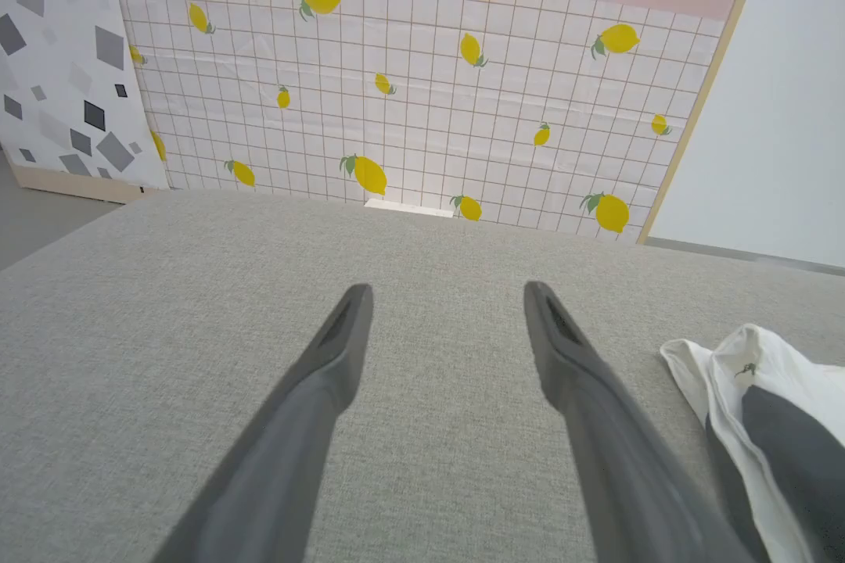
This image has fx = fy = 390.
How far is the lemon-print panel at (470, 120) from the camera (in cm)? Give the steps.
Actual size ≈ 122.3 cm
Edge pixels: (148, 120), (692, 120)
Size in pixels = 692 - 148 = 544 px
Distance = focal length * actual size / size in pixels = 390 * 122.3 / 544 = 87.7 cm
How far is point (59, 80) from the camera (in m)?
0.894
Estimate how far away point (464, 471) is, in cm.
19.0
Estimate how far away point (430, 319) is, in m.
0.279
